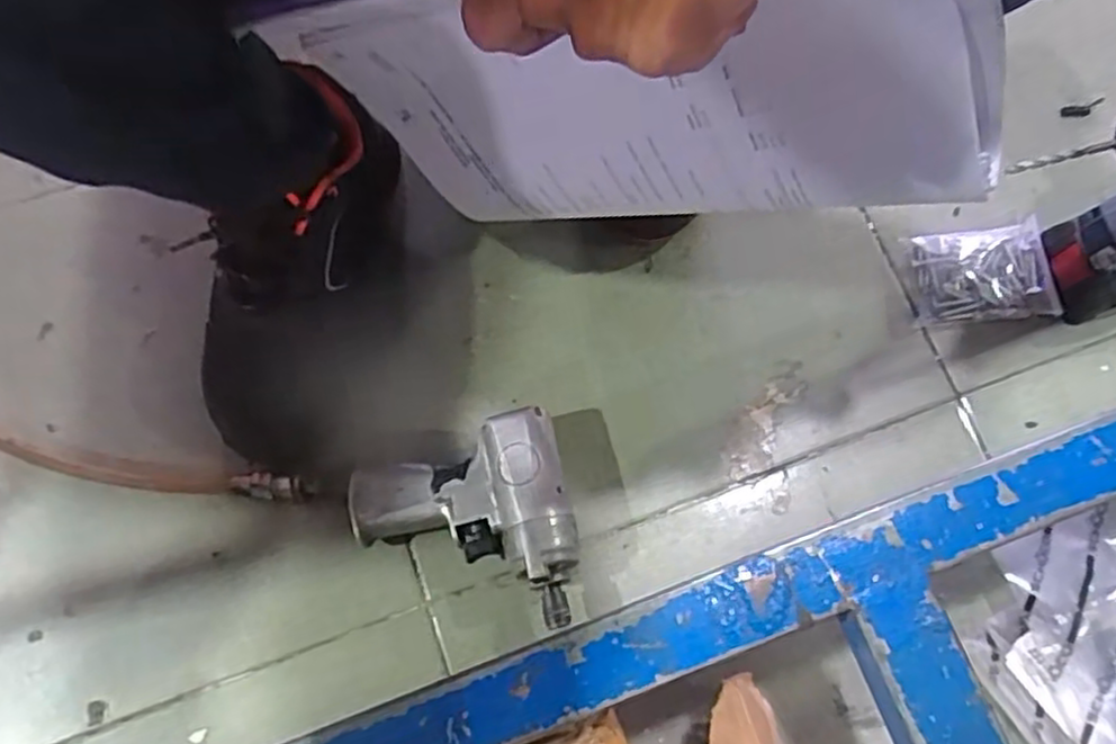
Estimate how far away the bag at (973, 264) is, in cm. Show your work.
Edge pixels: (910, 289), (1049, 266)
Actual size across the view ≈ 10.6 cm
Size in pixels = √((1049 - 910)² + (289 - 266)²) = 141 px
Focal length ≈ 780 px
Depth = focal length × actual size / size in pixels = 780 × 10.6 / 141 = 58.6 cm
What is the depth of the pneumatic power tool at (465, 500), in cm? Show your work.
Edge pixels: (349, 521), (576, 521)
Actual size across the view ≈ 15.2 cm
Size in pixels = 576 - 349 = 227 px
Depth = focal length × actual size / size in pixels = 780 × 15.2 / 227 = 52.2 cm
